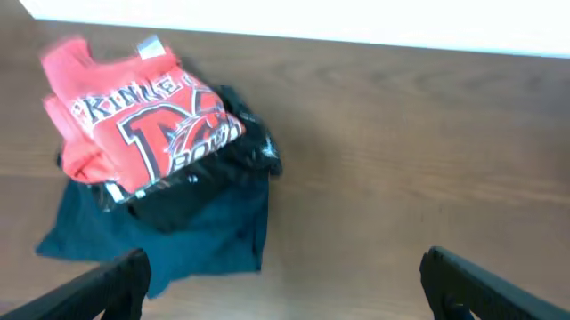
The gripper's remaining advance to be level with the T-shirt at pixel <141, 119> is 8.3 in.
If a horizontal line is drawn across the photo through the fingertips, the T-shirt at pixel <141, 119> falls above it.
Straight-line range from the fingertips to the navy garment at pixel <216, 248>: 11.3 in.
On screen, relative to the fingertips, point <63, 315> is lower.
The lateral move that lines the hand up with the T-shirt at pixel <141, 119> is 5.9 in to the left.
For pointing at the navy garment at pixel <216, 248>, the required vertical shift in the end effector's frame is down.
